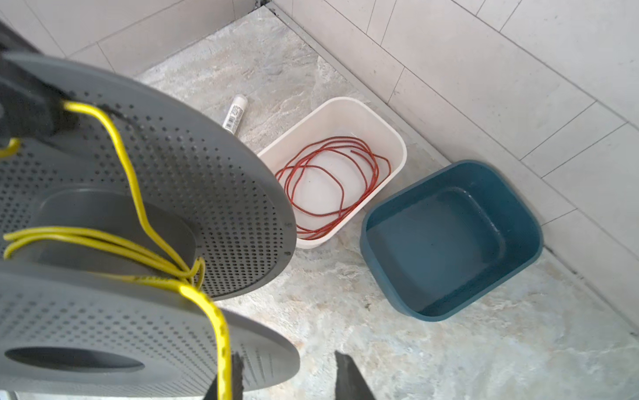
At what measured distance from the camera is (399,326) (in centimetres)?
44.1

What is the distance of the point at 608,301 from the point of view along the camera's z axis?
517mm

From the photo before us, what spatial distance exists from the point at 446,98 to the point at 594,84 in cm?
18.3

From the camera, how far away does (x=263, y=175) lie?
0.418 feet

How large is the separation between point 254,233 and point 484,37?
0.44 m

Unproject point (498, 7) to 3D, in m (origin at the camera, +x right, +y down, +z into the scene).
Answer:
(0.222, -0.227, 0.404)

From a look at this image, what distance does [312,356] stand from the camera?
40.9 cm

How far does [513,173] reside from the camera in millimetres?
514

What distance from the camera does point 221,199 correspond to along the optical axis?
0.14 m

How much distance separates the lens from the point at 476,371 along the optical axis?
432mm

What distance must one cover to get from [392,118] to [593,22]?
29.5cm

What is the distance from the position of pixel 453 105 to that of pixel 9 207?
0.56 m

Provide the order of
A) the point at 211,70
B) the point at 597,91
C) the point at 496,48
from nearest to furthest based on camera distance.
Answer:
the point at 597,91
the point at 496,48
the point at 211,70

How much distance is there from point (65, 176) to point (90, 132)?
0.106 ft

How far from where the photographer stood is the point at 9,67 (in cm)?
8.3

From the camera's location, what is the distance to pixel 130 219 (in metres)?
0.13

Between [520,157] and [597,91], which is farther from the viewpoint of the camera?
[520,157]

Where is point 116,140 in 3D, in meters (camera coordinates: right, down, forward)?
(-0.072, -0.020, 0.098)

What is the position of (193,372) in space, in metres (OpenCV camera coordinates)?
(-0.060, 0.077, 0.134)

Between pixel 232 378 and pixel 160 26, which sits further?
pixel 160 26

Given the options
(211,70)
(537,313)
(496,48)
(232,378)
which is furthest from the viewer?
(211,70)

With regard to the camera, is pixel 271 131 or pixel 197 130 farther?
pixel 271 131

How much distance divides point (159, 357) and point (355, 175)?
440 millimetres
